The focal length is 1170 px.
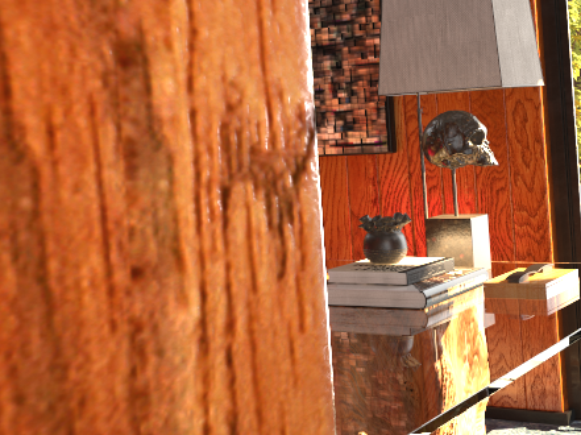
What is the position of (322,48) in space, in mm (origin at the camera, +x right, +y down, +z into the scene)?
(114, -611, 4232)

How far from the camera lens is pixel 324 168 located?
4.34 meters

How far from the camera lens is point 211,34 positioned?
0.23 meters

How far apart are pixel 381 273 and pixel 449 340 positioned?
0.47 meters

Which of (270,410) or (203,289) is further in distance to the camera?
(270,410)

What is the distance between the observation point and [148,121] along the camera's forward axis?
21 cm

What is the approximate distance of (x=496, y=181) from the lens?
13.2 feet

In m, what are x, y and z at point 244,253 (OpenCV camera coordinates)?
(-0.01, 0.01, 0.24)

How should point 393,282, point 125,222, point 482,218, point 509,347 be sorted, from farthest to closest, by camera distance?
point 482,218 > point 393,282 > point 509,347 > point 125,222

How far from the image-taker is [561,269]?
2764mm

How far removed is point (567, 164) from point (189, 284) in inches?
153

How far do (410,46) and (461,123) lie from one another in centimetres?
23

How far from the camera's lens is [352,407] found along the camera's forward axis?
5.58ft

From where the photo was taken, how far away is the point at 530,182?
3.98m

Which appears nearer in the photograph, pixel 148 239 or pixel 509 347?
pixel 148 239

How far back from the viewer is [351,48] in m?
4.18

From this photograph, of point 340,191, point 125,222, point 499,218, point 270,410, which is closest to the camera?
point 125,222

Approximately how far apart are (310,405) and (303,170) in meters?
0.05

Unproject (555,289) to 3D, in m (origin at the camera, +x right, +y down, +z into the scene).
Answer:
(0.56, 0.15, 2.61)

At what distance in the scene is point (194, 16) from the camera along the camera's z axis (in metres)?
0.22

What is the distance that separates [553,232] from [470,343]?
196cm

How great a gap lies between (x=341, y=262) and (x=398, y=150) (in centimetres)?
94

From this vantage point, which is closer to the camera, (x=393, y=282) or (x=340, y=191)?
(x=393, y=282)
